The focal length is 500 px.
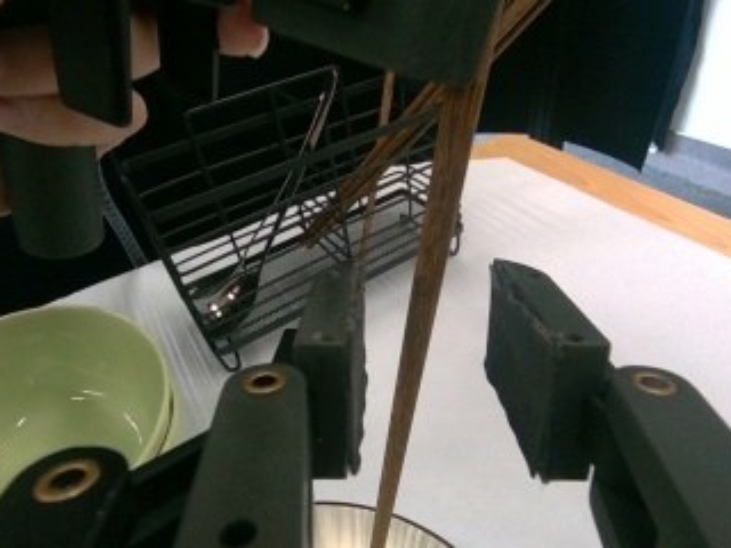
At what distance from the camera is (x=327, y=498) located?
0.256m

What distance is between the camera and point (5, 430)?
0.259 metres

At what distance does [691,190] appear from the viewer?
1.575 metres

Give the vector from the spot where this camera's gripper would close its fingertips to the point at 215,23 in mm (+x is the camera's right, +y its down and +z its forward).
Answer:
(-48, -65, 5)

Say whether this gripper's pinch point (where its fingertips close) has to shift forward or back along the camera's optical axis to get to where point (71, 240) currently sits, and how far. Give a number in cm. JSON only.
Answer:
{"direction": "forward", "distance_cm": 3.9}

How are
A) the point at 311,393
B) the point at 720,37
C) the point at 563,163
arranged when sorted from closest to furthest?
1. the point at 311,393
2. the point at 563,163
3. the point at 720,37

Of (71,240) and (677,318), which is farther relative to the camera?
(677,318)

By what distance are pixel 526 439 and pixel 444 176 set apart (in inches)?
1.86

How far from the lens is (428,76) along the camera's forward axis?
0.076 m

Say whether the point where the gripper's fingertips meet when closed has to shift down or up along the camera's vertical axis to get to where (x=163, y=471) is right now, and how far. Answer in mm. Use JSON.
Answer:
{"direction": "down", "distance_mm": 18}

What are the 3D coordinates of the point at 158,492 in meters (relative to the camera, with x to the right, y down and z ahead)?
(-0.025, 0.027, 0.062)

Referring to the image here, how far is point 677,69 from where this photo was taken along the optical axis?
61.83 inches

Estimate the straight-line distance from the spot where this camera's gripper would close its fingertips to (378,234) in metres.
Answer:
0.299

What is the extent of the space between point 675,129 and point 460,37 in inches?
79.89

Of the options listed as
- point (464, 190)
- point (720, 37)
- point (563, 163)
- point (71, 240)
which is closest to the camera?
point (71, 240)

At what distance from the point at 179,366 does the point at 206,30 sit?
0.879 feet

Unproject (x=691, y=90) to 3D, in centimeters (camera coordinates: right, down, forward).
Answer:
(109.6, -61.9, 161.3)

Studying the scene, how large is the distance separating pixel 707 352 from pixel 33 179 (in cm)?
34.7

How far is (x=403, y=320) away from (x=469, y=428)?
0.096m

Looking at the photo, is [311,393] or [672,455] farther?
[311,393]

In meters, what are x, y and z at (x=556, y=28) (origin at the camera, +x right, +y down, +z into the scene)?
(0.538, -0.692, 1.367)

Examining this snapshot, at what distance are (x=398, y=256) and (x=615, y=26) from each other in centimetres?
121.1

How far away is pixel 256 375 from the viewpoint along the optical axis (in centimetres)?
7.0

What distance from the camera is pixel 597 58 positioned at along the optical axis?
1306 mm

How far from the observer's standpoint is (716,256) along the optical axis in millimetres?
361

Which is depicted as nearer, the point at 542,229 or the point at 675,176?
the point at 542,229

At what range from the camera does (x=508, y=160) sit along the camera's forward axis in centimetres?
51.5
